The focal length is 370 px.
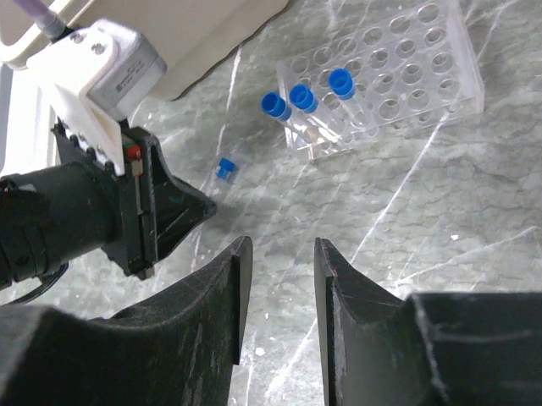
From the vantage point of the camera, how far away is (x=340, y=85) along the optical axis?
20.4 cm

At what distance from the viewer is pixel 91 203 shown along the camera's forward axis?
0.220 m

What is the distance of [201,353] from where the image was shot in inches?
2.99

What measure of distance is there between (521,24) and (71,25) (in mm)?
296

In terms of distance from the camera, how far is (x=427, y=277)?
0.786ft

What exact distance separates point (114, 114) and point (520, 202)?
0.241m

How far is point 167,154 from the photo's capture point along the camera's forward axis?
0.377 meters

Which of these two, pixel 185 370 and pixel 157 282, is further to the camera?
pixel 157 282

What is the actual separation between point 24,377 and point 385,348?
0.038m

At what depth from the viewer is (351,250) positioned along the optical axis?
0.268m

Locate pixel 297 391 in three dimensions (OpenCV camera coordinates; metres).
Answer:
(0.020, 0.141, 0.273)

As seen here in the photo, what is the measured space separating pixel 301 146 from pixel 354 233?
83 millimetres

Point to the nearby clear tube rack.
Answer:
[428,68]

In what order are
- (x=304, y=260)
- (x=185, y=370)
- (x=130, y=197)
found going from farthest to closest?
1. (x=304, y=260)
2. (x=130, y=197)
3. (x=185, y=370)

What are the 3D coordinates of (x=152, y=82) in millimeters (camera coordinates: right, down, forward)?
(-62, -64, 198)

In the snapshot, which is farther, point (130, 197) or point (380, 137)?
point (380, 137)

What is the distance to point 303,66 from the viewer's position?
310 mm

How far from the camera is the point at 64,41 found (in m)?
0.191
